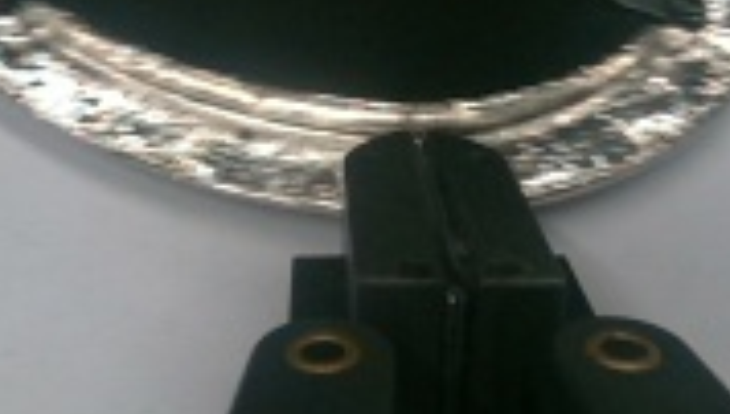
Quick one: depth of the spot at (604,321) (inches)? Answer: I'd estimate 2.9 in.
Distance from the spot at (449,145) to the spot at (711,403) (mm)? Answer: About 40 mm apart.
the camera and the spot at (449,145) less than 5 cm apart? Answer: No
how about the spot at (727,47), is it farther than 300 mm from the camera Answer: No
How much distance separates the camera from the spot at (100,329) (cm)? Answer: Depth: 11.3 cm.
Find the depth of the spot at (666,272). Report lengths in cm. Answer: 11.5 cm, roughly.
